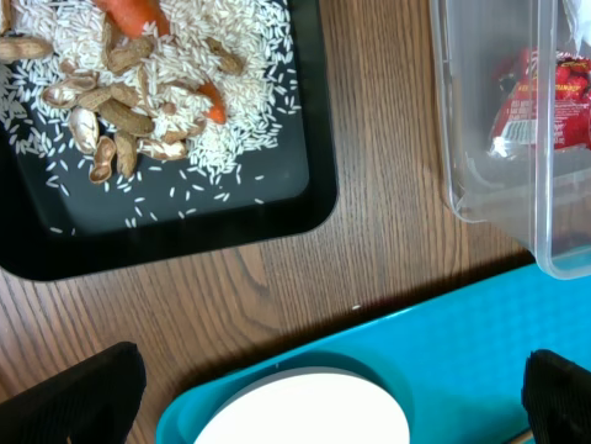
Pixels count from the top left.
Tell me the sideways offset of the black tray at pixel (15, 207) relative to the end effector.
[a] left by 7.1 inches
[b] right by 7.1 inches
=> a
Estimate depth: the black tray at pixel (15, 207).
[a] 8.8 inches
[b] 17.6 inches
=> a
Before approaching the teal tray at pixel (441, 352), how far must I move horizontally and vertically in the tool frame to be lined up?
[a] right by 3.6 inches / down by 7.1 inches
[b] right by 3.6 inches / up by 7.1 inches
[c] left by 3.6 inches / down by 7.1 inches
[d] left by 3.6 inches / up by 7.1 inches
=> a
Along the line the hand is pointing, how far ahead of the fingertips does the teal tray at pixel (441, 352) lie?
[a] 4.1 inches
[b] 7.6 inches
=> b
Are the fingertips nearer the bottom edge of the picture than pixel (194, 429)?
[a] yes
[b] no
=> b
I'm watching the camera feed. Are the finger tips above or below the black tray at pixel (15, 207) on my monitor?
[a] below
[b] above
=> a
